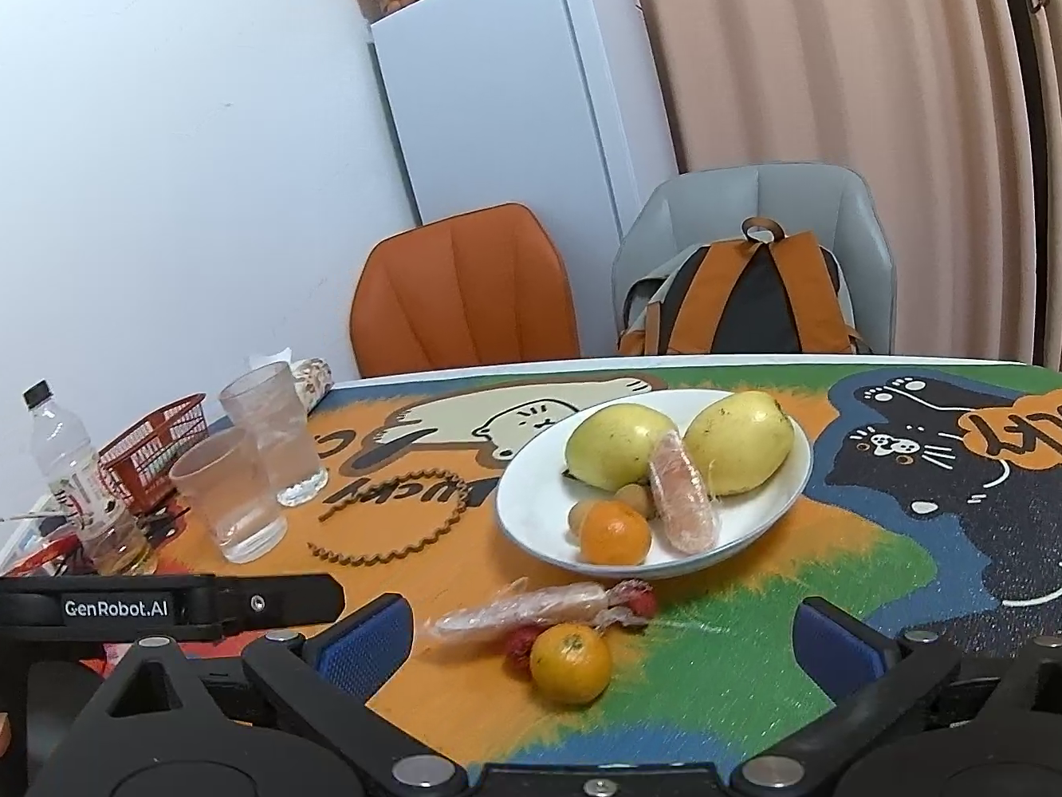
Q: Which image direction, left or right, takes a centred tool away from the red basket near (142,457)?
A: right
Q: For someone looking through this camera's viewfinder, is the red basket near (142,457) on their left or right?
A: left
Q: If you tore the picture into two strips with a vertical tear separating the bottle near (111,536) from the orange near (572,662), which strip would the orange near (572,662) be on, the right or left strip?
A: right
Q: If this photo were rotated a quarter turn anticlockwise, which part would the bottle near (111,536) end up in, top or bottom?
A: bottom
